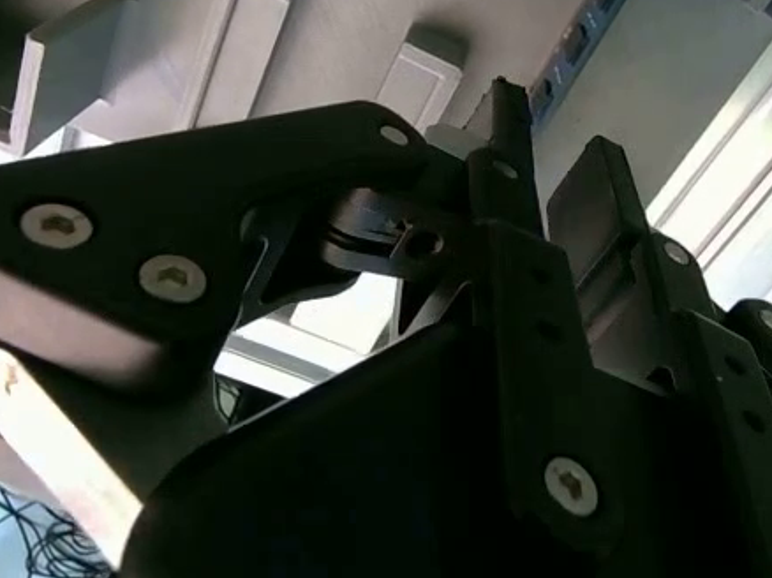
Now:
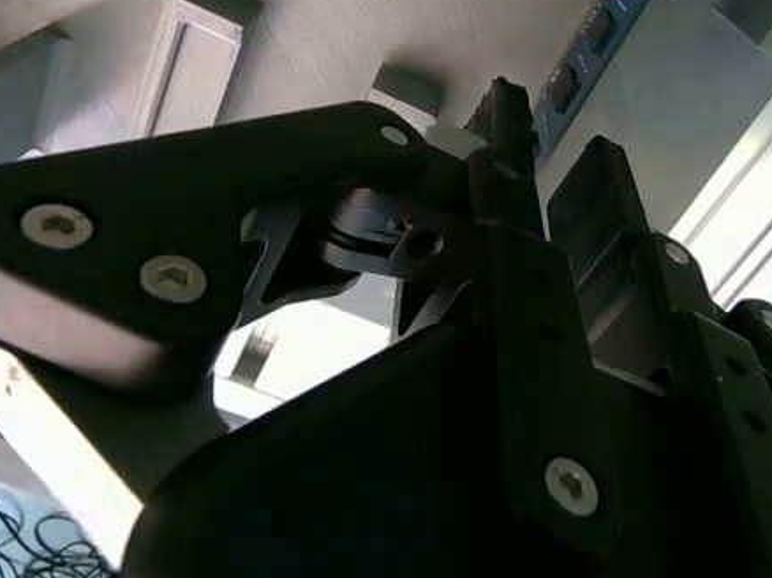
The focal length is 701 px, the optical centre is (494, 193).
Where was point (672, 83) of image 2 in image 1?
[671, 41]
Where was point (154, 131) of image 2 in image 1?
[208, 84]
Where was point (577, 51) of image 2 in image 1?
[586, 10]
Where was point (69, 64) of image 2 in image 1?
[135, 22]
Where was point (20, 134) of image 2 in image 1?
[89, 88]
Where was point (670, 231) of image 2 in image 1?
[669, 178]
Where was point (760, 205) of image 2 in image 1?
[751, 155]
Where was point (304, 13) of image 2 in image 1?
out of view
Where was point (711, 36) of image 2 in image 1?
out of view
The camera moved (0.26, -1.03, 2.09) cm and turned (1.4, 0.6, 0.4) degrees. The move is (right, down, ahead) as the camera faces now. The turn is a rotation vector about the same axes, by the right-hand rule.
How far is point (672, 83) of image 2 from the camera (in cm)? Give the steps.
Match in image 1: (671, 41)
Lens distortion: small
With the camera's turn undone = (671, 41) rotated by (-1.4, -0.6, -0.4) degrees = (661, 58)
Parallax in y = 58 - 83 = -25 px
Pixels from centre = 58 - 193 = -135 px
Depth = (focal length * move down - pixels from centre * move ahead) / parallax = (701 * (-1.03) - (-135) * 2.09) / (-25) = (-722.03 - (-282.15)) / (-25) = -439.88 / (-25) = 17.6 cm
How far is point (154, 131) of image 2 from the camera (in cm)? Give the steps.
Match in image 1: (208, 84)
Lens distortion: small
With the camera's turn undone = (208, 84) rotated by (-1.4, -0.6, -0.4) degrees = (200, 103)
Parallax in x = 200 - 154 = 46 px
Pixels from centre = 200 - 494 = -294 px
Depth = (focal length * move right - pixels from centre * move ahead) / parallax = (701 * 0.26 - (-294) * 2.09) / 46 = (182.26 - (-614.46)) / 46 = 796.72 / 46 = 17.3 cm
